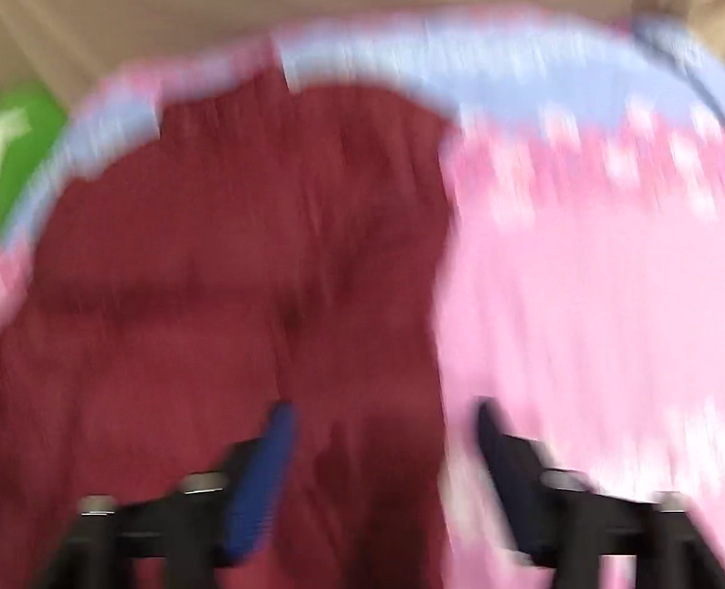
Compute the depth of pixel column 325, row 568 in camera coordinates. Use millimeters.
Looks like 138 mm.

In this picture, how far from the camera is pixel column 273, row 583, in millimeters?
Pixel column 273, row 583 sits about 134 mm away.

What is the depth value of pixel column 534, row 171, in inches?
It's 10.3 in away.

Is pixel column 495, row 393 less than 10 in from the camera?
yes

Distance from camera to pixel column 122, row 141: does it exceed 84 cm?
no

